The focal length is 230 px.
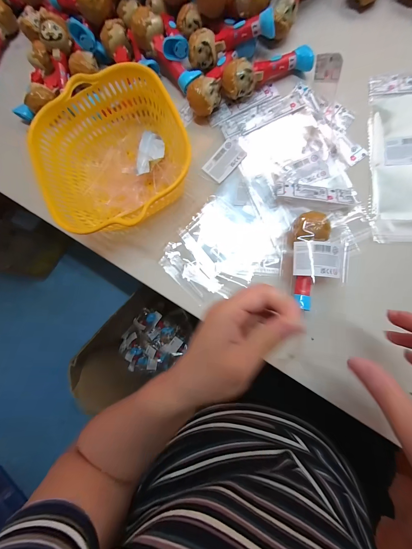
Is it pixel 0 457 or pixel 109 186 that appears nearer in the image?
pixel 109 186

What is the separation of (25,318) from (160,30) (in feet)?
4.70

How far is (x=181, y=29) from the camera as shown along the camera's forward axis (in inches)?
13.41

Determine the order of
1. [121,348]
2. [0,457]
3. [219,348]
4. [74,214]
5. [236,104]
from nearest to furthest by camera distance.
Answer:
[219,348], [74,214], [236,104], [121,348], [0,457]

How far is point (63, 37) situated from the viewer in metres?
0.35

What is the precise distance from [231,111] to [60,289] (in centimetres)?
137.7

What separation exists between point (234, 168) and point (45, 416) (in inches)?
67.15

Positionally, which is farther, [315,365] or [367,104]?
[367,104]

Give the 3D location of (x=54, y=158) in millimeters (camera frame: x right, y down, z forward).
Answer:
(-222, -170, 331)

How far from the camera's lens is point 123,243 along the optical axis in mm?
351

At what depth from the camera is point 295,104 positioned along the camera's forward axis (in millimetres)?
330

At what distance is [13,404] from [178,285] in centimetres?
153.2

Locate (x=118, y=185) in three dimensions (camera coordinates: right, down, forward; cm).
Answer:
(-13.4, -13.6, 34.3)

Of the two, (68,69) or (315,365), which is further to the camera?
(68,69)

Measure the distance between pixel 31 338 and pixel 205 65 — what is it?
4.952ft

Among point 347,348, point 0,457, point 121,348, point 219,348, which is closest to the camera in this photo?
point 219,348

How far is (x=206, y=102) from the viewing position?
32.1cm

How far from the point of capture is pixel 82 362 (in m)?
0.74

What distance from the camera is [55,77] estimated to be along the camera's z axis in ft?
1.23

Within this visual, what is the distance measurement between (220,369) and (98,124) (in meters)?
0.39

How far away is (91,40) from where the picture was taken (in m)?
0.36

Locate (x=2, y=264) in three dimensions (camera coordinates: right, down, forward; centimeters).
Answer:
(-92.8, -4.8, 102.7)

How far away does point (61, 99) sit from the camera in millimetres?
306
